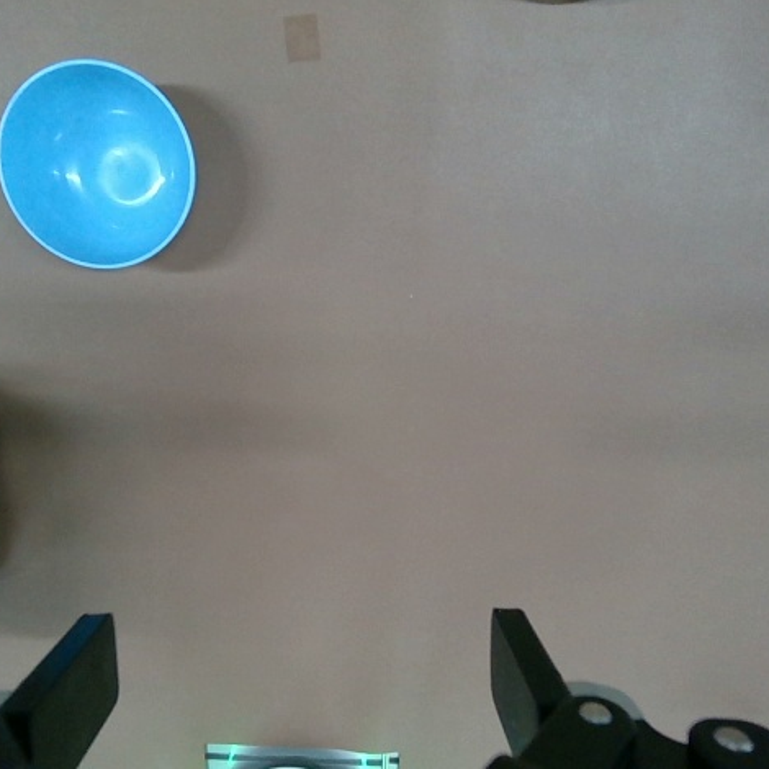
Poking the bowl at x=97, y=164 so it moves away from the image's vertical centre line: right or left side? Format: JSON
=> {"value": "right"}
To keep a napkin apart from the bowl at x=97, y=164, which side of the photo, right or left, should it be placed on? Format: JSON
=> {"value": "right"}
